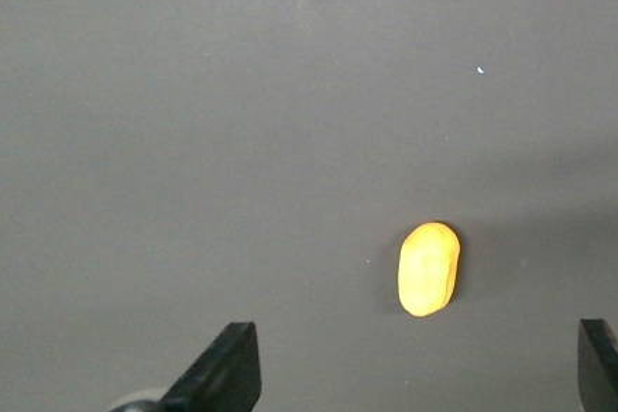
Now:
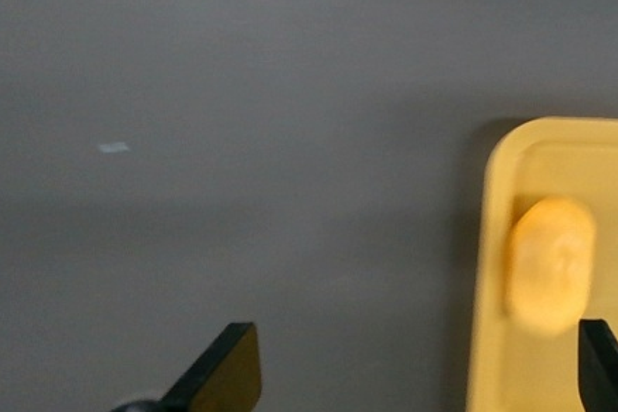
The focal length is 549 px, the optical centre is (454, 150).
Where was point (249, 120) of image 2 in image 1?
[563, 34]
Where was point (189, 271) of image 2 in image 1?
[536, 149]
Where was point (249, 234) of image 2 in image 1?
[572, 115]
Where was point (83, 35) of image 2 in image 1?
[457, 1]
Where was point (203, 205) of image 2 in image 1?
[540, 99]
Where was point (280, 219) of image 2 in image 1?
[591, 100]
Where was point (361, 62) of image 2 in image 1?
out of view
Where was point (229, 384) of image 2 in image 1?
on the gripper
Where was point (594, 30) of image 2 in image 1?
out of view
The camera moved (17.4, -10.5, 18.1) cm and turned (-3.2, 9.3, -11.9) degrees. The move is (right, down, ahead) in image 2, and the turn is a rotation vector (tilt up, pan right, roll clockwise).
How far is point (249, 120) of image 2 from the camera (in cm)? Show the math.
Match in image 1: (563, 34)
Lens distortion: small
Without the rotation = (563, 34) rotated by (3.2, -9.3, 11.9) degrees = (498, 20)
Shift in x = 498 - 249 = 249 px
Pixels from centre = 498 - 454 = 44 px
Depth = (focal length · move right - pixels from centre · move ahead) / shift = (549 · 17.4 - 44 · 18.1) / 249 = (9552.6 - 796.4) / 249 = 8756.2 / 249 = 35.2 cm
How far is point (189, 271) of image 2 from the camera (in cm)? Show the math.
Match in image 1: (536, 149)
Lens distortion: small
Without the rotation = (536, 149) rotated by (3.2, -9.3, 11.9) degrees = (449, 126)
Shift in x = 449 - 189 = 260 px
Pixels from centre = 449 - 454 = -5 px
Depth = (focal length · move right - pixels from centre · move ahead) / shift = (549 · 17.4 - (-5) · 18.1) / 260 = (9552.6 - (-90.5)) / 260 = 9643.1 / 260 = 37.1 cm
